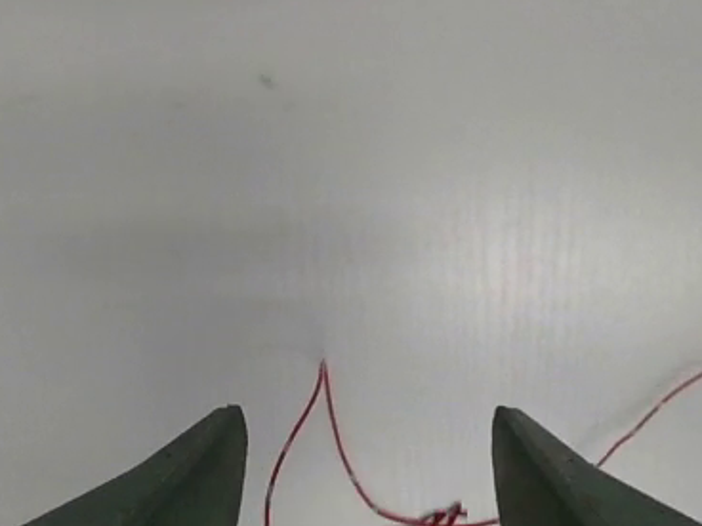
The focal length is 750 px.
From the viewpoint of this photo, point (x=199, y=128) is 11 in away.
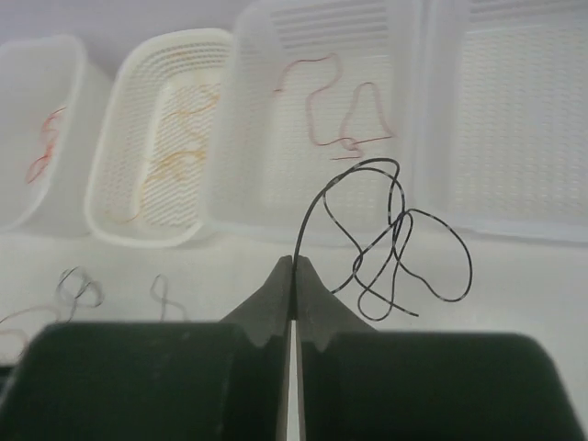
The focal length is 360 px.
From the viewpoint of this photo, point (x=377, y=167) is 20 in away.
